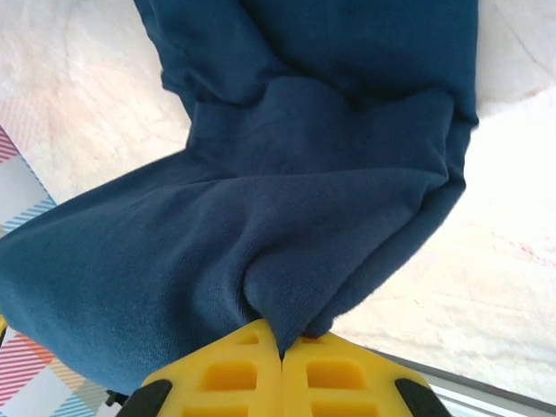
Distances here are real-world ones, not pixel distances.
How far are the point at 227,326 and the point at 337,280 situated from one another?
0.04 m

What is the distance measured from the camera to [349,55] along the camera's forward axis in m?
0.18

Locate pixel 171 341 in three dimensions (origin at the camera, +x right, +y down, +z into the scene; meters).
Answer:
(-0.032, 0.040, 0.107)

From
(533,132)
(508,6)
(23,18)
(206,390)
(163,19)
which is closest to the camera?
(206,390)

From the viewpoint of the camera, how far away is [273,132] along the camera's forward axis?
0.20 metres

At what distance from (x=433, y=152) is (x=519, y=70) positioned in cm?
5.2

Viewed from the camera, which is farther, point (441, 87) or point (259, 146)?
point (259, 146)

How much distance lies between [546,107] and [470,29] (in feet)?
0.17

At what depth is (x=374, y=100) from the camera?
7.41 inches

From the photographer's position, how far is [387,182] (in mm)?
122

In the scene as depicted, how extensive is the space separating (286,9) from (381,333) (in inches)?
10.67

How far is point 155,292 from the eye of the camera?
0.359ft

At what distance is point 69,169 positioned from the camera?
0.48 m

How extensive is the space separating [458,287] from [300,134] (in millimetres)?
156

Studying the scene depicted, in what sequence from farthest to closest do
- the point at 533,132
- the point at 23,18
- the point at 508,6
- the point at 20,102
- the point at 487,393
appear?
the point at 20,102
the point at 23,18
the point at 487,393
the point at 533,132
the point at 508,6

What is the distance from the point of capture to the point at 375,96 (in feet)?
0.61

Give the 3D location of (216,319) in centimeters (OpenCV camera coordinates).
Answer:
(-1.8, 3.3, 10.5)

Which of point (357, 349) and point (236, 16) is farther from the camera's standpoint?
point (236, 16)

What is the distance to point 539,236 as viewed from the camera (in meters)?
0.19

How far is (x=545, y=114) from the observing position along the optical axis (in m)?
0.16

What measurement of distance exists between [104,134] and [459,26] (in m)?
0.35

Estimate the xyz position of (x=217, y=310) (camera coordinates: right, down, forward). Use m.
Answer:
(-0.018, 0.030, 0.104)

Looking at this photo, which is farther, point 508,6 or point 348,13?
point 348,13
